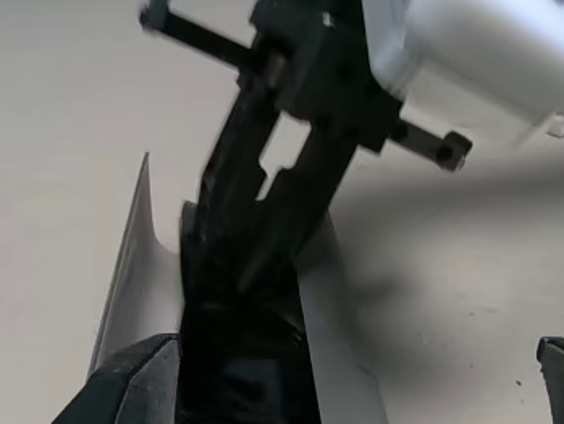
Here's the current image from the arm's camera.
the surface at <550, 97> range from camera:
12.9cm
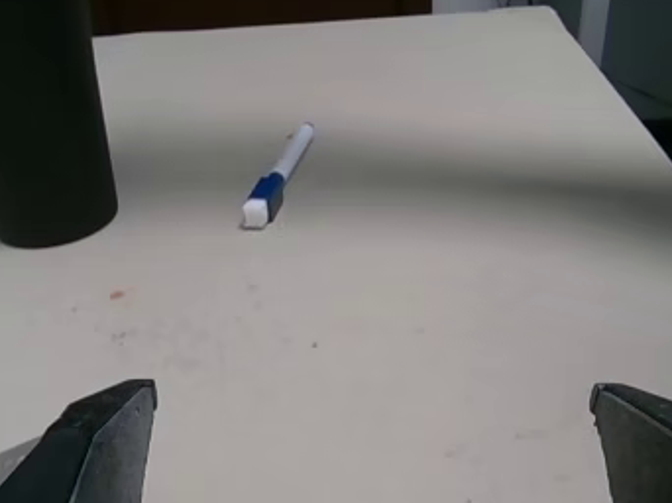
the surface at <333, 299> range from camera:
29.7cm
